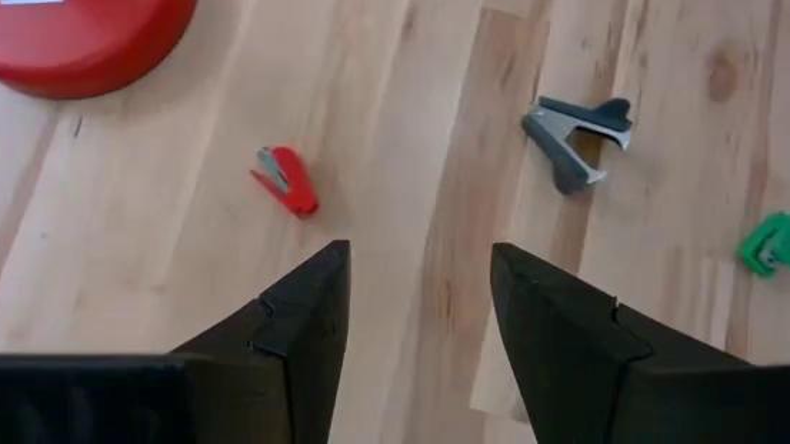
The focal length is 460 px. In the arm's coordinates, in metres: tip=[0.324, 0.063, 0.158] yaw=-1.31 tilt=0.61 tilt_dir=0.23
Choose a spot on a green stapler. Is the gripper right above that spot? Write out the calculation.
Green stapler: at (775, 241)
Going straight down, the gripper lands at: (394, 297)
Error right in the picture ≈ 0.206 m
Error up in the picture ≈ 0.029 m
Picture right, in the arm's axes = (cos(yaw), sin(yaw)) = (cos(-1.31), sin(-1.31)) = (0.258, -0.966)
Picture up, in the arm's axes = (-sin(yaw), cos(yaw)) = (0.966, 0.258)
Move = error right × picture right + error up × picture up = 0.206 × (0.258, -0.966) + 0.029 × (0.966, 0.258) = (0.081, -0.192) m
Target = tip + move = (0.324, 0.063) + (0.081, -0.192) = (0.405, -0.129) m
Length of the move = √(0.081² + (-0.192)²) = 0.208 m
Lined up (within 0.02 m)? 0.208 ≥ 0.02, so no
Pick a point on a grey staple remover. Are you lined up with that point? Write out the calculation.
Grey staple remover: at (552, 124)
Going straight down, the gripper lands at: (394, 297)
Error right in the picture ≈ 0.087 m
Error up in the picture ≈ 0.094 m
Picture right, in the arm's axes = (cos(yaw), sin(yaw)) = (cos(-1.31), sin(-1.31)) = (0.258, -0.966)
Picture up, in the arm's axes = (-sin(yaw), cos(yaw)) = (0.966, 0.258)
Move = error right × picture right + error up × picture up = 0.087 × (0.258, -0.966) + 0.094 × (0.966, 0.258) = (0.113, -0.060) m
Target = tip + move = (0.324, 0.063) + (0.113, -0.060) = (0.437, 0.003) m
Length of the move = √(0.113² + (-0.060)²) = 0.128 m
Lined up (within 0.02 m)? 0.128 ≥ 0.02, so no
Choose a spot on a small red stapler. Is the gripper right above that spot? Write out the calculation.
Small red stapler: at (285, 182)
Going straight down, the gripper lands at: (394, 297)
Error right in the picture ≈ -0.059 m
Error up in the picture ≈ 0.060 m
Picture right, in the arm's axes = (cos(yaw), sin(yaw)) = (cos(-1.31), sin(-1.31)) = (0.258, -0.966)
Picture up, in the arm's axes = (-sin(yaw), cos(yaw)) = (0.966, 0.258)
Move = error right × picture right + error up × picture up = -0.059 × (0.258, -0.966) + 0.060 × (0.966, 0.258) = (0.043, 0.072) m
Target = tip + move = (0.324, 0.063) + (0.043, 0.072) = (0.367, 0.135) m
Length of the move = √(0.043² + 0.072²) = 0.084 m
Lined up (within 0.02 m)? 0.084 ≥ 0.02, so no
